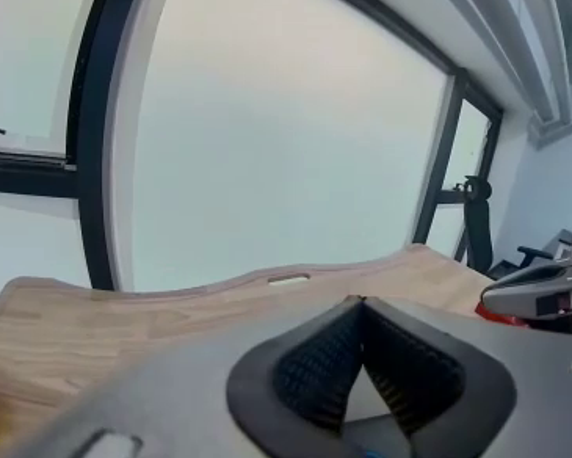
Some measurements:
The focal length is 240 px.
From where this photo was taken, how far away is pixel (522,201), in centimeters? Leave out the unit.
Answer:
188.7
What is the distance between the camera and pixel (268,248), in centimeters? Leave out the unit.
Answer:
107.9
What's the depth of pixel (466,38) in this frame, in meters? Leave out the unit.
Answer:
0.663
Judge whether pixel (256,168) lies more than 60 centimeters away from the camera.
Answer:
yes
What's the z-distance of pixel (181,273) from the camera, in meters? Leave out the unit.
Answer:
0.962
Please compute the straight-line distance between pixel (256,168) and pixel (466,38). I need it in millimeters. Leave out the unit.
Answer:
1164
